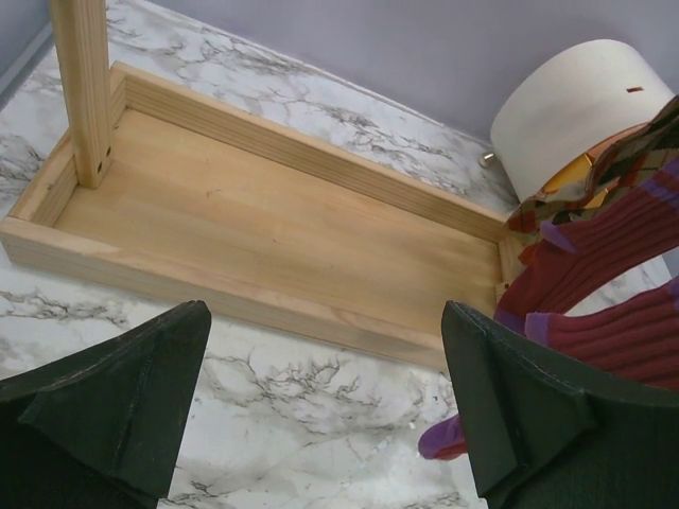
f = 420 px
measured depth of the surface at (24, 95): 0.444 m
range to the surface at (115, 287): 0.380 m
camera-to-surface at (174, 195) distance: 0.450 m
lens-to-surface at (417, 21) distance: 0.625 m
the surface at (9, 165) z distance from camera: 0.399 m
